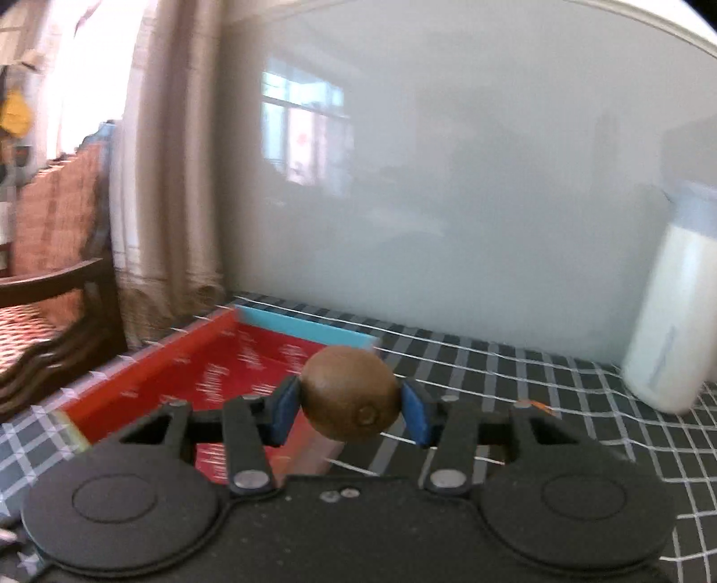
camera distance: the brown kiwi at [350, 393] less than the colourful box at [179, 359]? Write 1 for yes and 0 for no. 1
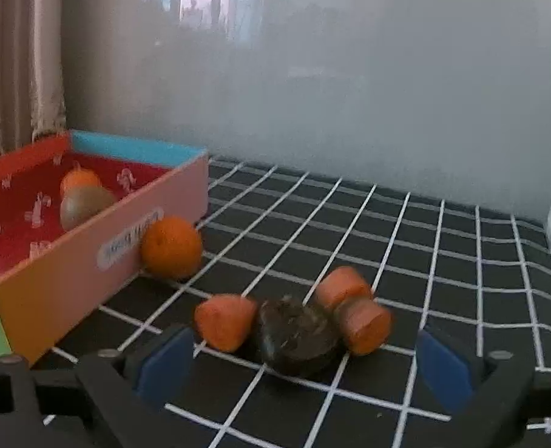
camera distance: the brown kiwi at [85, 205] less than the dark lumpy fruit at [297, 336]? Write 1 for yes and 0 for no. 0
